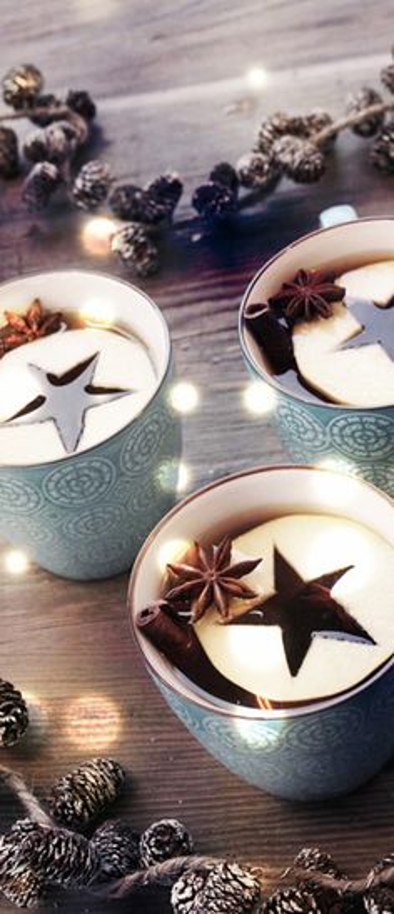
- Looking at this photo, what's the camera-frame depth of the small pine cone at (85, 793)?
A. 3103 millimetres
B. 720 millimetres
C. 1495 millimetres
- B. 720 millimetres
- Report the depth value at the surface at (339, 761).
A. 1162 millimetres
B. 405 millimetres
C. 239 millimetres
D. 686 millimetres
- D. 686 millimetres
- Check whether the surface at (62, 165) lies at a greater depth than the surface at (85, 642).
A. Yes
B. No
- A. Yes
